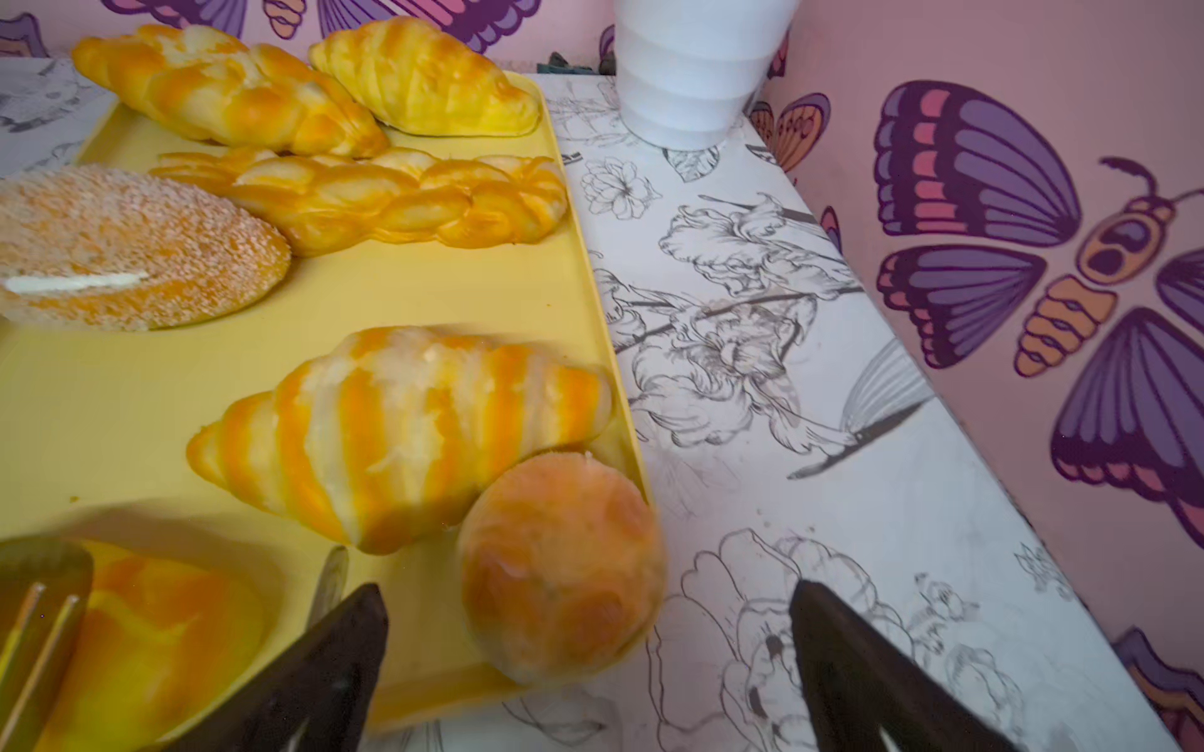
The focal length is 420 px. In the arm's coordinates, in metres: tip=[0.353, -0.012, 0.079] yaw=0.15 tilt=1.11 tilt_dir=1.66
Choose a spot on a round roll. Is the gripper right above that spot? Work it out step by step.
Round roll: at (561, 567)
Going straight down, the gripper lands at: (580, 630)
Gap right in the picture ≈ -0.007 m
Gap up in the picture ≈ 0.015 m
Picture right, in the arm's axes = (cos(yaw), sin(yaw)) = (cos(0.15), sin(0.15)) = (0.989, 0.149)
Picture up, in the arm's axes = (-sin(yaw), cos(yaw)) = (-0.149, 0.989)
Move = gap right × picture right + gap up × picture up = -0.007 × (0.989, 0.149) + 0.015 × (-0.149, 0.989) = (-0.009, 0.014) m
Target = tip + move = (0.353, -0.012) + (-0.009, 0.014) = (0.344, 0.002) m
Distance to move = √((-0.009)² + 0.014²) = 0.017 m
Lined up (within 0.02 m)? 0.017 < 0.02, so yes
